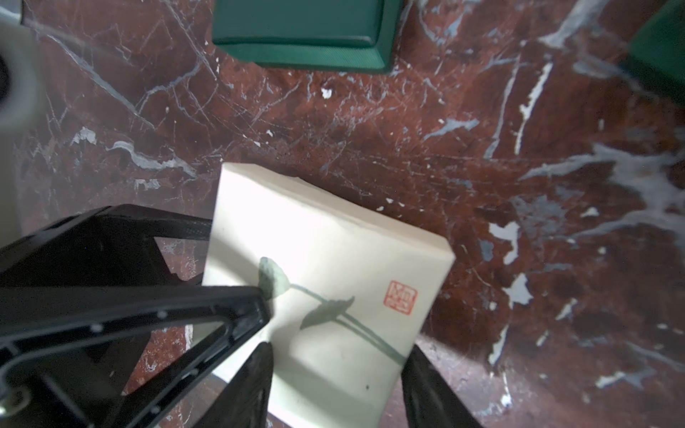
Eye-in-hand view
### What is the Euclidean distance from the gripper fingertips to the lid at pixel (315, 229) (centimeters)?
~4.8 centimeters.

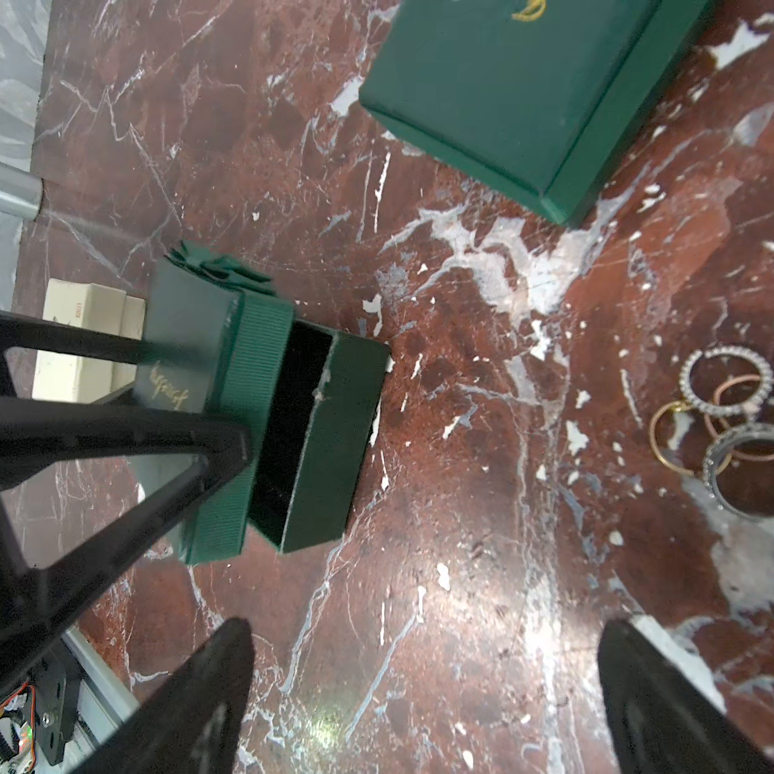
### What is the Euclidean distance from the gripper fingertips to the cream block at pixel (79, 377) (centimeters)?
~29.9 centimeters.

